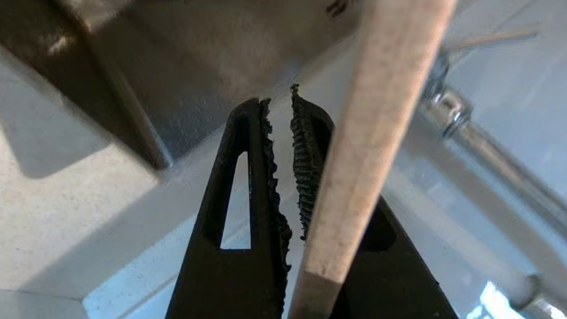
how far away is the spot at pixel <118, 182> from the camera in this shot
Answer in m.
~0.349 m
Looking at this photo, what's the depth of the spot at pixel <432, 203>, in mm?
~462 mm
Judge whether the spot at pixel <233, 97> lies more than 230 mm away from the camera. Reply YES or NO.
YES
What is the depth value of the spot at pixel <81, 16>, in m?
~0.449 m
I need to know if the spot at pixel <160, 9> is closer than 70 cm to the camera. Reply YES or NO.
YES
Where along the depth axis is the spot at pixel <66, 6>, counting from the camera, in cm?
~42.9 cm
